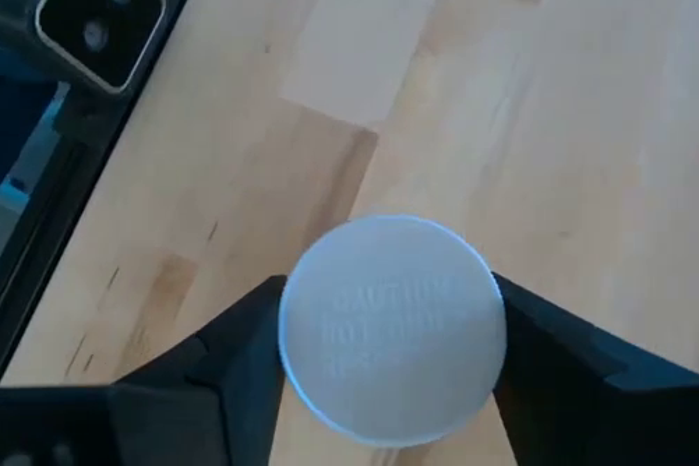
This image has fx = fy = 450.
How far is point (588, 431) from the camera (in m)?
0.062
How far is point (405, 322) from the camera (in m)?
0.086
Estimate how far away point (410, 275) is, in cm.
8.8
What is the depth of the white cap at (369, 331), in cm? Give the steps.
Actual span ≈ 4.2 cm
Edge pixels: (279, 331), (504, 331)
Apparent span = 504 - 279 = 225 px
Depth = focal length · actual span / apparent span = 450 · 4.2 / 225 = 8.4 cm
